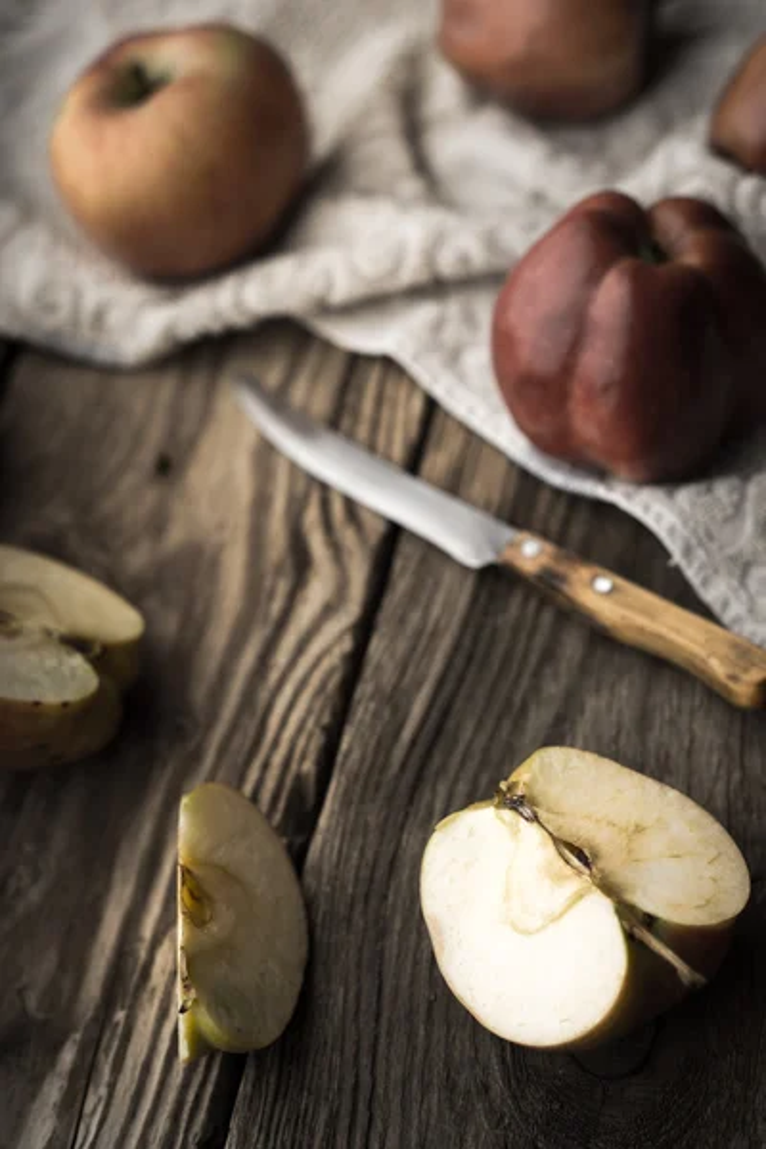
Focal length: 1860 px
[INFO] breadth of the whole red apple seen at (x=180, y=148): 7.3 centimetres
